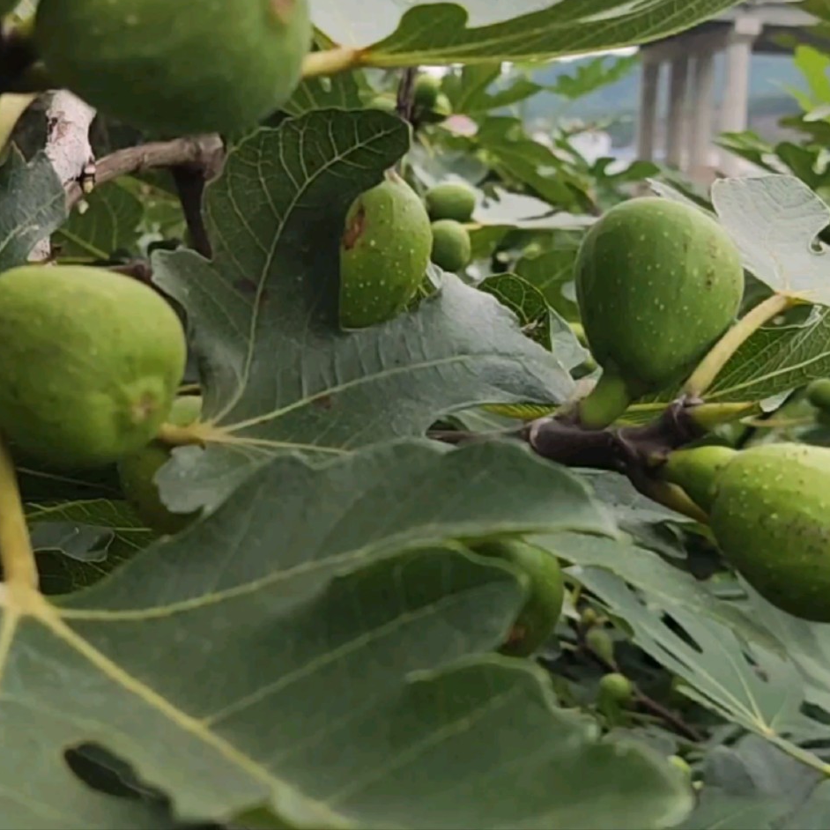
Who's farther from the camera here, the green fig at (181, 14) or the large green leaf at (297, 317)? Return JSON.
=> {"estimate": "large green leaf"}
